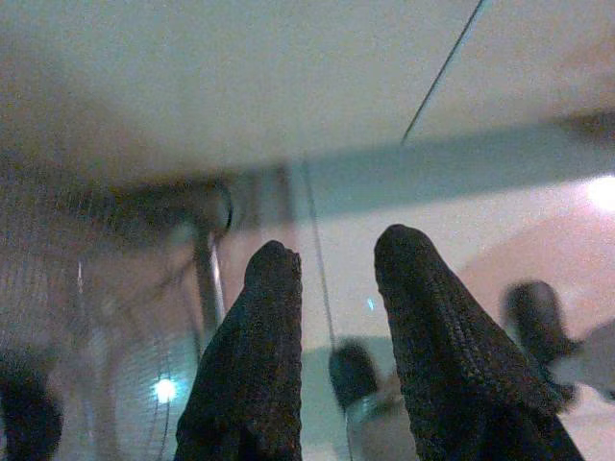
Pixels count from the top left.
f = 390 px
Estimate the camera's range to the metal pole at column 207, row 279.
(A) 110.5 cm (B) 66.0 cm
(B)
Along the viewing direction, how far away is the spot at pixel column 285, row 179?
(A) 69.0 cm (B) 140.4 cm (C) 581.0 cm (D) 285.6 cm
(A)
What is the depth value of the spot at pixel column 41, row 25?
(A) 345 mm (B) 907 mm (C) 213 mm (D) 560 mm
(C)
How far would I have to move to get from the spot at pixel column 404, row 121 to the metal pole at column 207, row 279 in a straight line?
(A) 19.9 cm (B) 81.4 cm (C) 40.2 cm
(C)
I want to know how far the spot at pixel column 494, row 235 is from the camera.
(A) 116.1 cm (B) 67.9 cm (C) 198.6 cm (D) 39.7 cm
(B)
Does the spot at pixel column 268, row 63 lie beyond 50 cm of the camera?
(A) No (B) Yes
(A)
